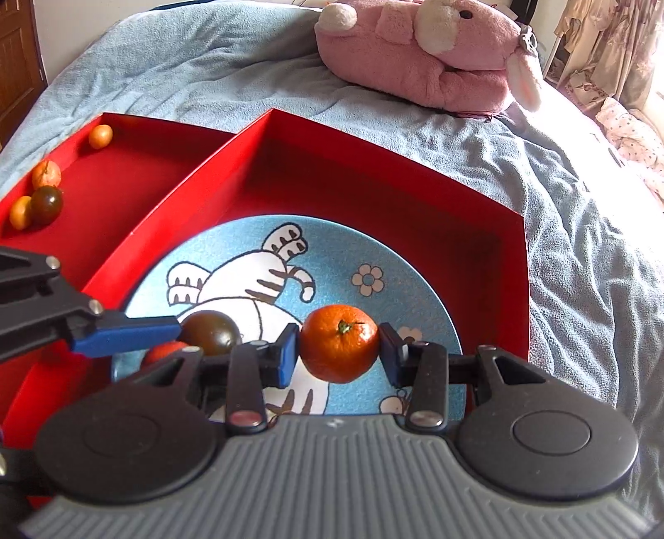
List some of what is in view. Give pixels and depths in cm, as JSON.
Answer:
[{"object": "firm mandarin", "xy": [339, 343], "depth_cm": 12.4}, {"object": "blue plate", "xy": [416, 291], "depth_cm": 20.1}]

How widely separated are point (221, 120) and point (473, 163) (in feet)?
1.086

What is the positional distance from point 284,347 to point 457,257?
0.181m

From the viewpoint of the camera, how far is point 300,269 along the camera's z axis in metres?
0.215

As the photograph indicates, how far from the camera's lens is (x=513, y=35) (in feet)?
1.051

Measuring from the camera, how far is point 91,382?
0.415 ft

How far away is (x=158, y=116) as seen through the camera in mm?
342

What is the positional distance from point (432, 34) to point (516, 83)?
15.2 cm

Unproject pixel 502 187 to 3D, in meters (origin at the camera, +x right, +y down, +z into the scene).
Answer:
(0.211, -0.086, 0.344)

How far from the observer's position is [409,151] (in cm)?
38.0

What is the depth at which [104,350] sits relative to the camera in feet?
0.311

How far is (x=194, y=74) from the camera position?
41.7 cm

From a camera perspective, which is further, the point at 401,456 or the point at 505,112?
the point at 505,112

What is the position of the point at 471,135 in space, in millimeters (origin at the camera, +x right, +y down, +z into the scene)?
(203, -179, 407)

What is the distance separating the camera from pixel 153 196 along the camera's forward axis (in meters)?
0.242

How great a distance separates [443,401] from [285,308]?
14.9cm

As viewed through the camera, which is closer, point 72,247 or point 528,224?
point 72,247
